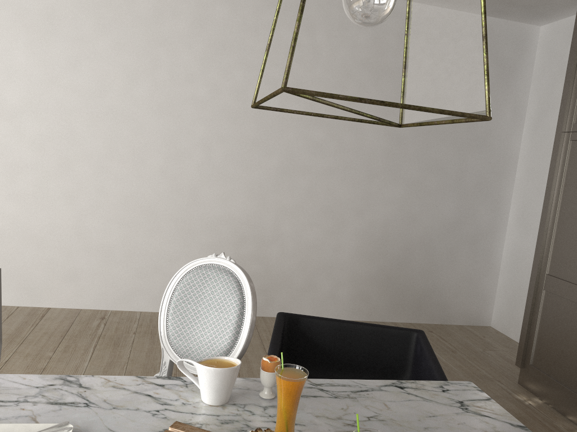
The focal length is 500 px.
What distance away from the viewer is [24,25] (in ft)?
10.1

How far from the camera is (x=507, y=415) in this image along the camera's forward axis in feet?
4.27

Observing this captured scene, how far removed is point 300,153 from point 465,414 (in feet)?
8.19

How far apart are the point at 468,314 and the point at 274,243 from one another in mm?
1709

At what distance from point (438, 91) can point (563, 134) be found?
2.30 metres

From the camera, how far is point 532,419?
254 cm

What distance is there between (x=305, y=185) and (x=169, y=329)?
6.77ft

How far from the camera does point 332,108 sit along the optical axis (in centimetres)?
355

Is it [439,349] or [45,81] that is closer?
[45,81]

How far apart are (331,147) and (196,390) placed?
2.58m

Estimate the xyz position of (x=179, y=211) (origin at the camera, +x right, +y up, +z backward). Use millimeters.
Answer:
(-751, 29, -3440)

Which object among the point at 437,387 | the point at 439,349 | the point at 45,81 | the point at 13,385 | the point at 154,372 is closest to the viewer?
the point at 13,385

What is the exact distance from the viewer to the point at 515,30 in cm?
376

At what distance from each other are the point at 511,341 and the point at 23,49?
3.91 m

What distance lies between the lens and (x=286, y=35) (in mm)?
3420

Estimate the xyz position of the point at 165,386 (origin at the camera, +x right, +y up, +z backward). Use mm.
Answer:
(-308, -426, -1249)

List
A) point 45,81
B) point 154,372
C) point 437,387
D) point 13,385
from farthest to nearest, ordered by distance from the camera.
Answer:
point 45,81, point 154,372, point 437,387, point 13,385

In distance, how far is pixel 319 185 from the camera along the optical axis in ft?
11.9

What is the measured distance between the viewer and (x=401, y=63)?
361 cm

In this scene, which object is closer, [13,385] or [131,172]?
[13,385]

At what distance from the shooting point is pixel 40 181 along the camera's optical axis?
10.6 ft

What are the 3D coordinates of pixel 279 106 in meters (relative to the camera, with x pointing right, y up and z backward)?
(-0.06, 0.76, -3.48)
